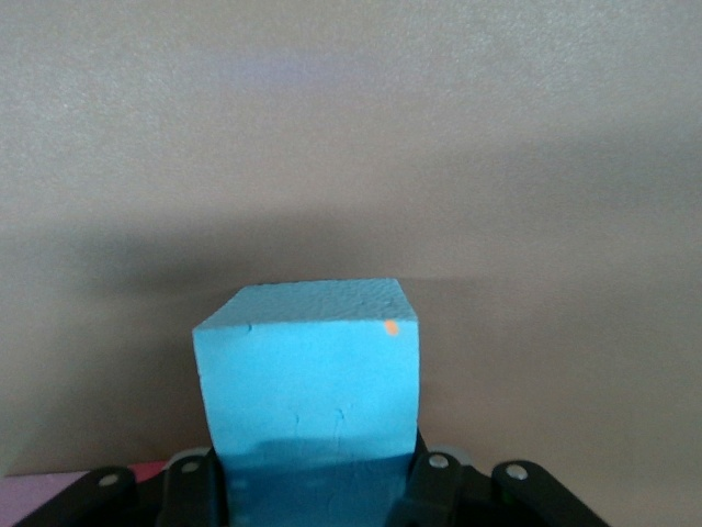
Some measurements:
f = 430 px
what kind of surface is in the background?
A plain, greyish-beige surface with soft shadows on it.
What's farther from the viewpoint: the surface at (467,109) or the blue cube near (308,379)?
The surface at (467,109).
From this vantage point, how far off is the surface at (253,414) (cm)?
Approximately 10.9 centimeters.
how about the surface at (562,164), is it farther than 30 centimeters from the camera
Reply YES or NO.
NO.
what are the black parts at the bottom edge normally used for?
They're gripper fingers, used for grasping and holding objects.
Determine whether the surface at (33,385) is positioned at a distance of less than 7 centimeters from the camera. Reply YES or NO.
NO.
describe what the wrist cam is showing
A light blue block with a small orange mark near its top right corner sits between black gripper fingers, in front of a plain greyish-beige surface with soft shadows, with a bit of pink and purple at the lower left.
